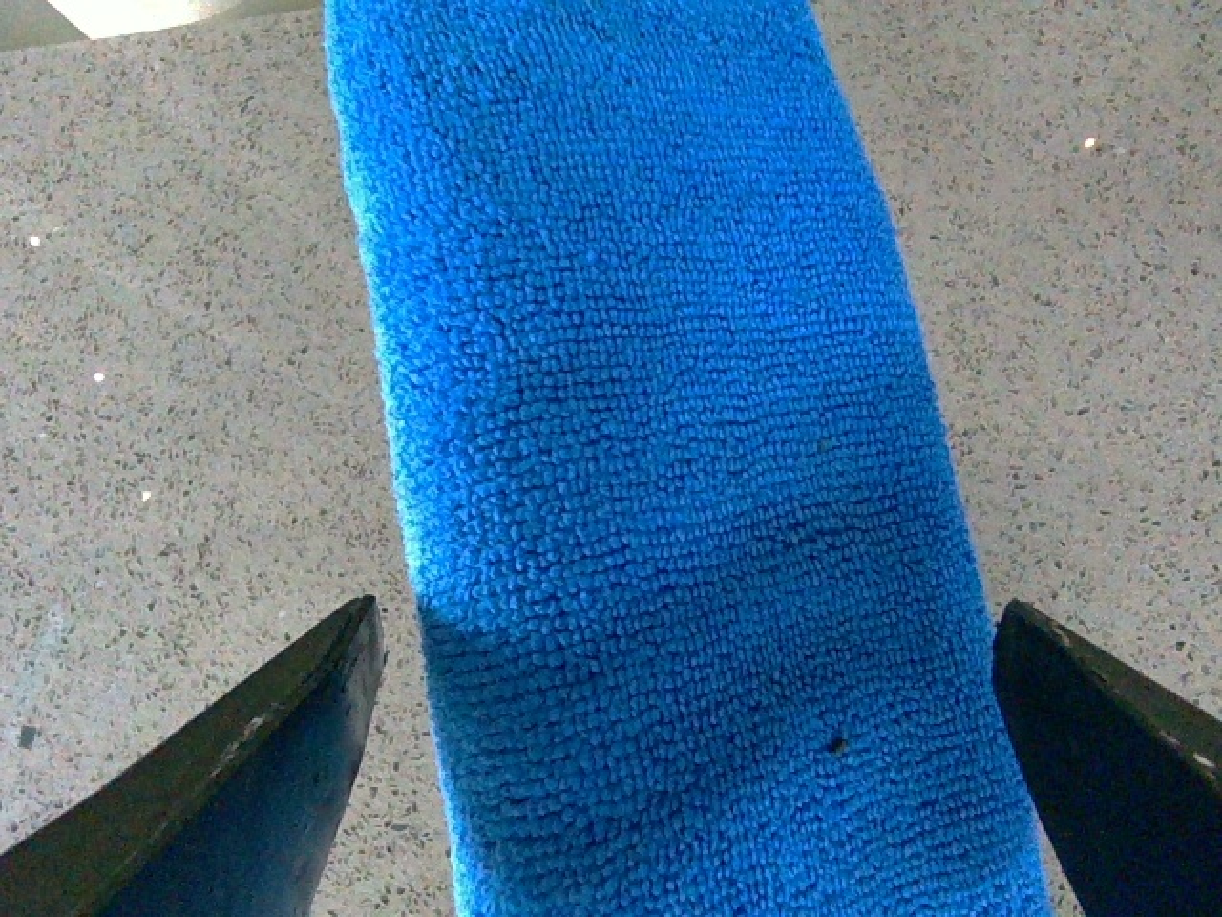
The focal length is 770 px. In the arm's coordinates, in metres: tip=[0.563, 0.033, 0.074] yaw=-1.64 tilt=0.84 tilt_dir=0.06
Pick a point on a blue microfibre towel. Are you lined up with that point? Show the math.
Blue microfibre towel: at (707, 625)
Going straight down, the gripper lands at: (677, 630)
Error right in the image ≈ 0.004 m
Error up in the image ≈ 0.000 m
Image right, in the arm's axes = (cos(yaw), sin(yaw)) = (cos(-1.64), sin(-1.64)) = (-0.069, -0.998)
Image up, in the arm's axes = (-sin(yaw), cos(yaw)) = (0.998, -0.069)
Move = error right × image right + error up × image up = 0.004 × (-0.069, -0.998) + 0.000 × (0.998, -0.069) = (0.000, -0.004) m
Target = tip + move = (0.563, 0.033) + (0.000, -0.004) = (0.563, 0.029) m
Length of the move = √(0.000² + (-0.004)²) = 0.004 m
Lined up (within 0.02 m)? 0.004 < 0.02, so yes
